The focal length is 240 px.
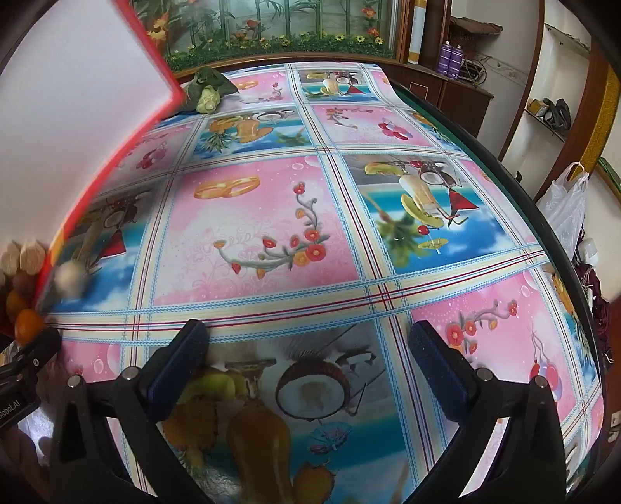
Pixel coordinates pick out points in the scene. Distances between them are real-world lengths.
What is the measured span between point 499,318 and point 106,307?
0.256 m

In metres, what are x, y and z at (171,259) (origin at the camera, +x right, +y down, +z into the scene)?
(-0.088, 0.003, 0.137)

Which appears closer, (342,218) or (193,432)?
(193,432)

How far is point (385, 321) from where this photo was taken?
0.116m

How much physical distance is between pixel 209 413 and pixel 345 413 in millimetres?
63

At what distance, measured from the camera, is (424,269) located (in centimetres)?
13.4

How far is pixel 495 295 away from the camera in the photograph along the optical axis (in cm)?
12.2

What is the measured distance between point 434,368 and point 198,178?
212 millimetres

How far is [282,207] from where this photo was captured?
0.534ft

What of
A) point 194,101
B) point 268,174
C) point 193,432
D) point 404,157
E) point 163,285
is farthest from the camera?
point 194,101

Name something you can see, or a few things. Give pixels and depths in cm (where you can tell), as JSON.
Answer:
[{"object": "leafy green vegetable", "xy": [208, 93], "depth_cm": 26.3}, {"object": "white plastic bag", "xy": [567, 206]}]

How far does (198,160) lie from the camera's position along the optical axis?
203 millimetres

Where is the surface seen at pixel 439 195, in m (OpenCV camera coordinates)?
(0.113, -0.052, 0.177)

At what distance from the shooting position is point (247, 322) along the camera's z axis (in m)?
0.115

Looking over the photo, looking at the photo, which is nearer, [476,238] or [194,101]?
[476,238]

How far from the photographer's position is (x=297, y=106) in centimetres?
28.9

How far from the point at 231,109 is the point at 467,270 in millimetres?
353

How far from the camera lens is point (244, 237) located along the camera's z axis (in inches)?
5.80
